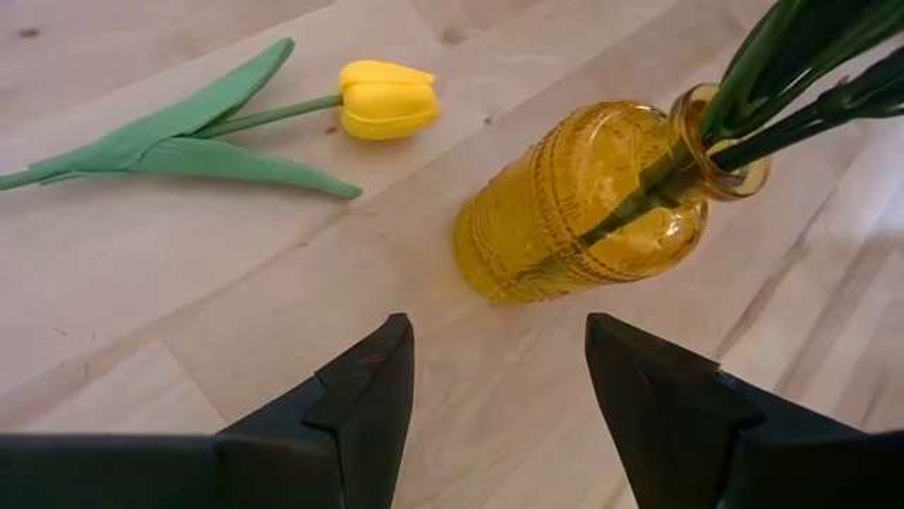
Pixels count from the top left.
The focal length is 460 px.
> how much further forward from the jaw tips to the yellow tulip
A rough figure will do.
0.11 metres
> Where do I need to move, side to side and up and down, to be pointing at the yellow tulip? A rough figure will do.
Left by 0.04 metres; up by 0.05 metres
